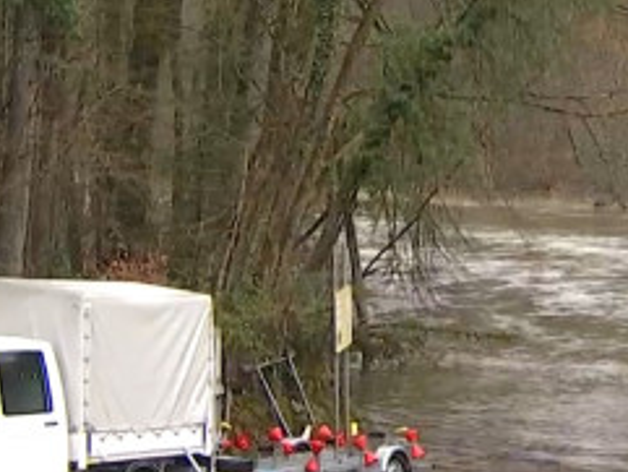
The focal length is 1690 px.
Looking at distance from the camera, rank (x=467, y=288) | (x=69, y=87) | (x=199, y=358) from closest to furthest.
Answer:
(x=199, y=358)
(x=69, y=87)
(x=467, y=288)

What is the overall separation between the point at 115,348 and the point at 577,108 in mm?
13822

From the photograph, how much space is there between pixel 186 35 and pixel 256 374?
6048 millimetres

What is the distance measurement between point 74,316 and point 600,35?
13742 millimetres

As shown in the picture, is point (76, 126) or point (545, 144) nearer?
point (76, 126)

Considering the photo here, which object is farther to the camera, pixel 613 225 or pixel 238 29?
pixel 613 225

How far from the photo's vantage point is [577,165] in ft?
96.6

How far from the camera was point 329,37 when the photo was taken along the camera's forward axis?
2478 centimetres

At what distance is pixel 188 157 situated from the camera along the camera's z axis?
83.3 feet

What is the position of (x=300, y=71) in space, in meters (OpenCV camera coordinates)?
(-0.18, -2.42, 25.10)

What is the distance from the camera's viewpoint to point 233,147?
25.4 m

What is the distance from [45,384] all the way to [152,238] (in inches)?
421

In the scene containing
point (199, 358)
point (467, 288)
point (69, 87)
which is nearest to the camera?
point (199, 358)

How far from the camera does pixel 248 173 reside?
24591mm

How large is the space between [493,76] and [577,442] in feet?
18.7

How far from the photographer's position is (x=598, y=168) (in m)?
28.6

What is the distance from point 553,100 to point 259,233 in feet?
18.9

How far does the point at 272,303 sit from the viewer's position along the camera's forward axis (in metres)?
23.7

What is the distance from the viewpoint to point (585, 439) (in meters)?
24.0

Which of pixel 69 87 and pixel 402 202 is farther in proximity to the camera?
pixel 402 202

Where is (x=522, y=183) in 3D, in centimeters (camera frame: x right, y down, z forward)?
(386, -97, 3113)

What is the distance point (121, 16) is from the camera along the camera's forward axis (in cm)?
2438

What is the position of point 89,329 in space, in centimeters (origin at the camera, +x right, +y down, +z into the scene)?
(-192, 81, 1495)
